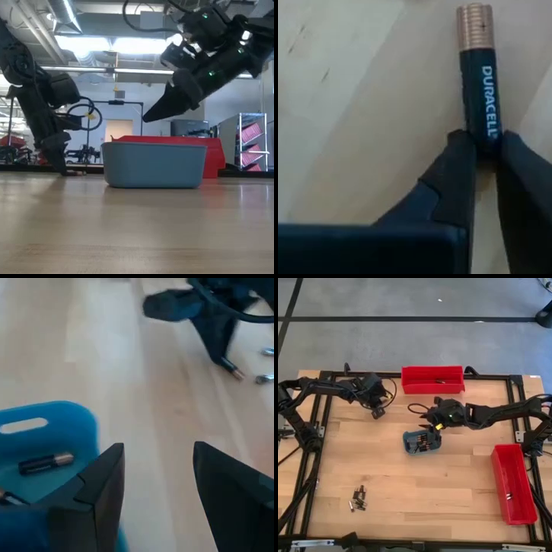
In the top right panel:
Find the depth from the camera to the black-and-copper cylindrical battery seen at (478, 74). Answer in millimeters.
approximately 93 millimeters

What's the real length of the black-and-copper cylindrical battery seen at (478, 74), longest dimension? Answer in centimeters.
approximately 3.8 centimeters

